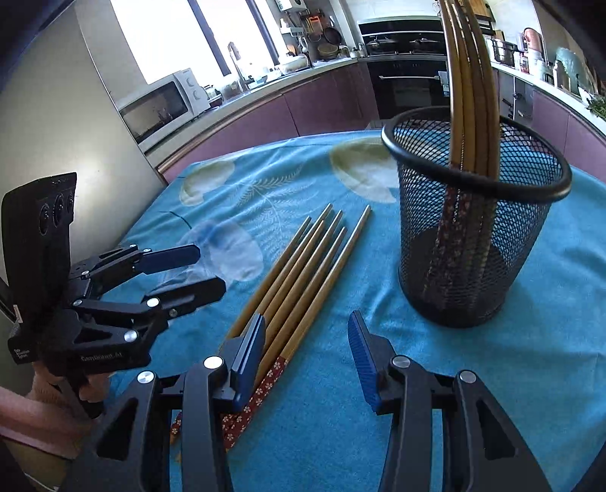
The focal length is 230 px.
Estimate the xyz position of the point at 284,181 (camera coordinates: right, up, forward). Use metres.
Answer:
(-0.024, 0.100, 0.273)

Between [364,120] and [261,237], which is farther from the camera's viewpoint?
[364,120]

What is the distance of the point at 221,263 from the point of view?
21.2cm

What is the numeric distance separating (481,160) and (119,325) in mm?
211

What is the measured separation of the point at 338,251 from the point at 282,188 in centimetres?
12.8

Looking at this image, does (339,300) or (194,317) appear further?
(194,317)

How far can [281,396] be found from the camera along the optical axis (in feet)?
0.393

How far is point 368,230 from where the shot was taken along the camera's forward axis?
0.182m

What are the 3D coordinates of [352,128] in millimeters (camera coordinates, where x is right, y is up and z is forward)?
(417, 1141, 1720)

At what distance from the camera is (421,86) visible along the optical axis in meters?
1.489

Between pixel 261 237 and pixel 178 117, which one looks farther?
pixel 178 117

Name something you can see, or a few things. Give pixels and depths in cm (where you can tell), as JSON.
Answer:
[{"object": "window", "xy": [182, 34]}, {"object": "counter", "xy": [264, 94], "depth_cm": 80.4}]

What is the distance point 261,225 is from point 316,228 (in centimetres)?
6.4

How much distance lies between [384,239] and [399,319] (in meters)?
0.067

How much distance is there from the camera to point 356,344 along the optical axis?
0.101 metres

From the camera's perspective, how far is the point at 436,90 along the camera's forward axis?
1435 millimetres

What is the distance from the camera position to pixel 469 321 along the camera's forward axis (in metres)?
0.105

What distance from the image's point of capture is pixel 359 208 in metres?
0.202
